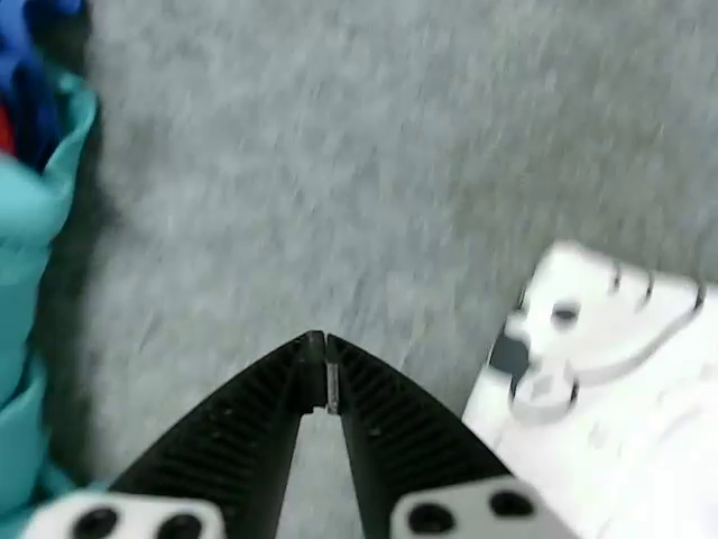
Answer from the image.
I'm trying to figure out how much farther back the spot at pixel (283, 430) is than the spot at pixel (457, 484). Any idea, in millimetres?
roughly 22 millimetres
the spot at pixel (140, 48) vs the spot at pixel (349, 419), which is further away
the spot at pixel (140, 48)
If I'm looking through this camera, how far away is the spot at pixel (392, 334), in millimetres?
roughly 215 millimetres
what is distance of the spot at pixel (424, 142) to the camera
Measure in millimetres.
roughly 201 millimetres
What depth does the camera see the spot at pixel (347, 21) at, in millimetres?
roughly 192 millimetres
